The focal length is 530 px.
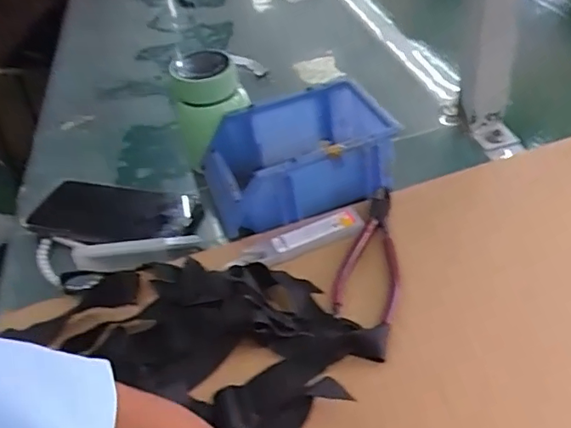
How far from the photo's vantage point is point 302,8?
1.256m

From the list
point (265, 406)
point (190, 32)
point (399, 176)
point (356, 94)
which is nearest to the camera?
point (265, 406)

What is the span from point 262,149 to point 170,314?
228 mm

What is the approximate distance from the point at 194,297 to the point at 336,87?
27.3 cm

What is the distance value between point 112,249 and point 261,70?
0.398 meters

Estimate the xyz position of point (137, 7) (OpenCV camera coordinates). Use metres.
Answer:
(-0.337, -0.473, 1.239)

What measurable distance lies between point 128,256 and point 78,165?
0.768 ft

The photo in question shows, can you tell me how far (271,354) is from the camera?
0.391m

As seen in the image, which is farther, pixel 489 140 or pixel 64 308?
pixel 489 140

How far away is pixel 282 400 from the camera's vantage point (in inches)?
13.88

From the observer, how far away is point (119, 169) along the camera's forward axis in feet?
2.123

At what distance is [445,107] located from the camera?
647 mm

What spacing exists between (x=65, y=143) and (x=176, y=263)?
31.7 centimetres

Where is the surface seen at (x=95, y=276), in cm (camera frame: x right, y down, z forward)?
(-16.8, 5.6, 48.4)

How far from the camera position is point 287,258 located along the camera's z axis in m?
0.458

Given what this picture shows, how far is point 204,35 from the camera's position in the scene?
3.209 feet

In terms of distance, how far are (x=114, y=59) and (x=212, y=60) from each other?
1.513 ft

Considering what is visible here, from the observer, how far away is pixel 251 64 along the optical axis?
2.680 feet

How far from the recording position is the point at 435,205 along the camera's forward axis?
18.36 inches

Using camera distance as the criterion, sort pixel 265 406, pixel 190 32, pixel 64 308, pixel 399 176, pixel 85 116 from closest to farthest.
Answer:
1. pixel 265 406
2. pixel 64 308
3. pixel 399 176
4. pixel 85 116
5. pixel 190 32

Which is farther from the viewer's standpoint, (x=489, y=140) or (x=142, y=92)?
(x=142, y=92)

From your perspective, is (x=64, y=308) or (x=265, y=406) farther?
(x=64, y=308)

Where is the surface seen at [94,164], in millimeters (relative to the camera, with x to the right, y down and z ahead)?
(-232, -61, 665)
